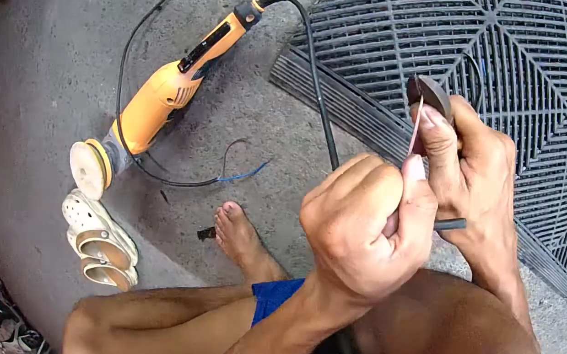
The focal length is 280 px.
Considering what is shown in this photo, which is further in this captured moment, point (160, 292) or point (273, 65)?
point (273, 65)

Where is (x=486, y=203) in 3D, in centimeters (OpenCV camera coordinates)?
(12.4, 1.6, 14.1)

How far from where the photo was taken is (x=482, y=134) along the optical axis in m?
0.14

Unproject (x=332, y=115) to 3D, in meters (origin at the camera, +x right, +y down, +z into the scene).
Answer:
(0.066, -0.085, 0.382)

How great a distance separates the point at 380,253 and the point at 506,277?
121mm

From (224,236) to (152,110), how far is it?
25.7 cm

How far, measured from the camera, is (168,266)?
0.63 meters

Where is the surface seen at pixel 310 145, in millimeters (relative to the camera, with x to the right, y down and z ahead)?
(39, -46, 413)

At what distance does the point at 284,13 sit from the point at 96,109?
454mm

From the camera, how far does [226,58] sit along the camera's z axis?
39.6cm

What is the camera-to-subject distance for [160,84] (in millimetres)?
352

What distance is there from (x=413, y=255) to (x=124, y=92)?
0.56 metres

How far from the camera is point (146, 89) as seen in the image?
36.5 cm

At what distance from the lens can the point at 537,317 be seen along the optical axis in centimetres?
44.4

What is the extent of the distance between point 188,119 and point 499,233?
0.46 meters

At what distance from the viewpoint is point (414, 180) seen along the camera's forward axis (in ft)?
0.43

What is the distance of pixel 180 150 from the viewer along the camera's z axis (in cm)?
48.5

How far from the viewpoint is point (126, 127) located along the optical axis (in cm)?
39.8

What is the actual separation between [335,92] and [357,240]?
0.914 ft
